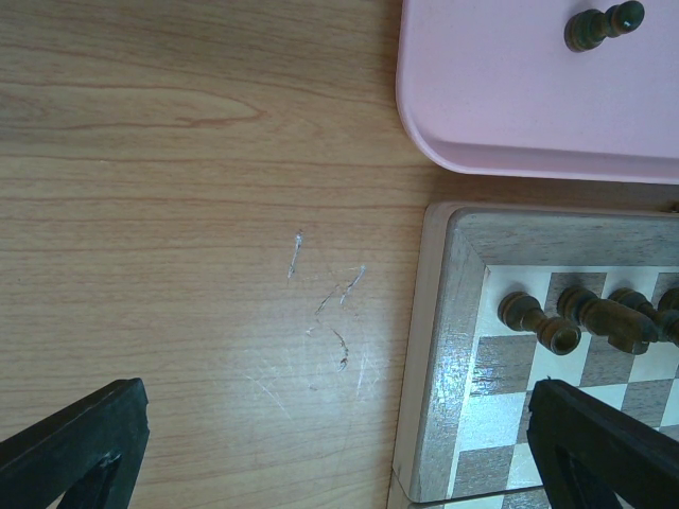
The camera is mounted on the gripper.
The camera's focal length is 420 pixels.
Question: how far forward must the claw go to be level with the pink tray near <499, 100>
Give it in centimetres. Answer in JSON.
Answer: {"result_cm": 11.8}

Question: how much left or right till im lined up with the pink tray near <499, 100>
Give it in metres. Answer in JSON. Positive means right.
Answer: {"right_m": 0.069}

